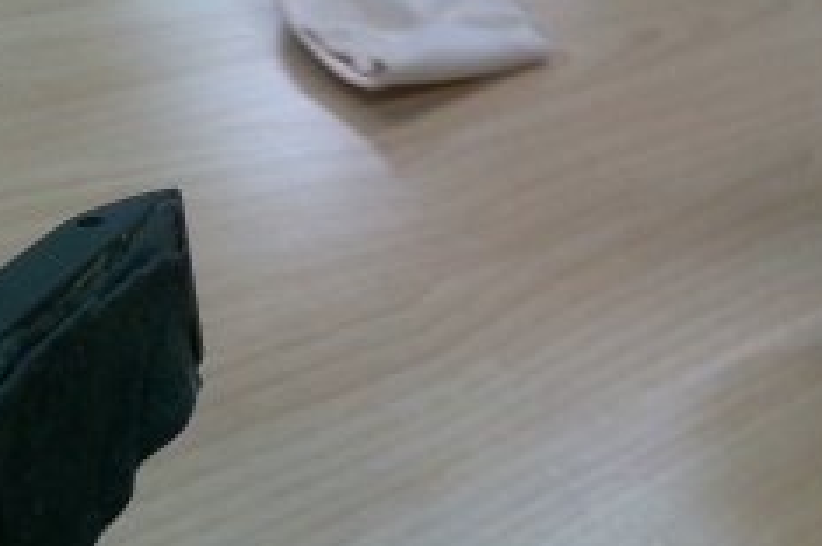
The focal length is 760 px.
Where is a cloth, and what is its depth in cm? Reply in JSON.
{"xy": [393, 26], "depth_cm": 30.1}
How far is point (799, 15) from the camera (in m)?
0.369
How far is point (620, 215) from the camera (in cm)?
24.8
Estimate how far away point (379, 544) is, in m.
0.162
